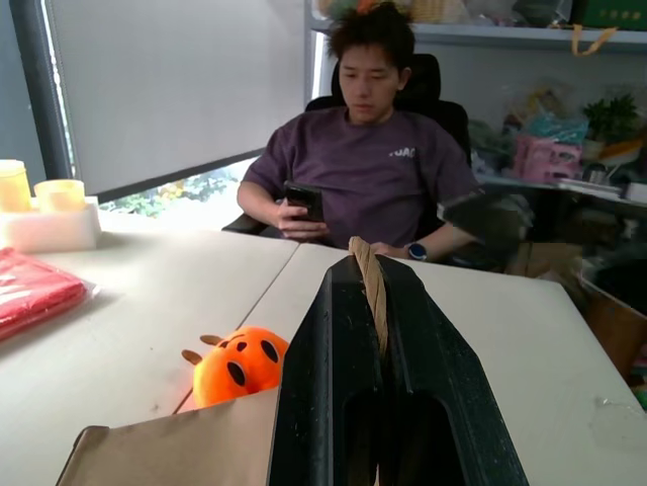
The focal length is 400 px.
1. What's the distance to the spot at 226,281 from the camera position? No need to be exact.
~53 cm
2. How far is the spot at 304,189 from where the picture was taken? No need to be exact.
~82 cm
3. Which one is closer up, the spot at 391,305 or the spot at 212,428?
The spot at 391,305
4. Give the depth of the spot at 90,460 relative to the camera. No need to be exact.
~20 cm
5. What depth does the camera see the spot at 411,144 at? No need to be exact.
~102 cm
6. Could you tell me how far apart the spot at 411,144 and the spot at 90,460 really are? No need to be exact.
~96 cm
